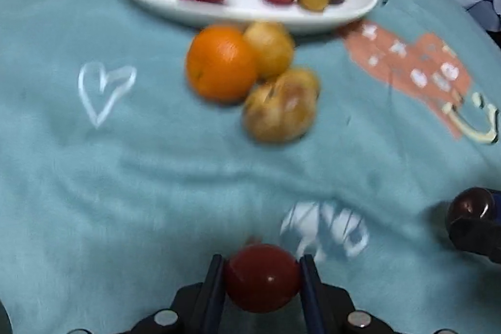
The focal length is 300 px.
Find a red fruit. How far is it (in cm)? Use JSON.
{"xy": [262, 278], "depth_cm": 10.6}
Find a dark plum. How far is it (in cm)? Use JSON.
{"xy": [471, 205], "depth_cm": 12.5}
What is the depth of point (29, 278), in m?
0.114
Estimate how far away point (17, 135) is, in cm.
14.2
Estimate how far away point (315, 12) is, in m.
0.229
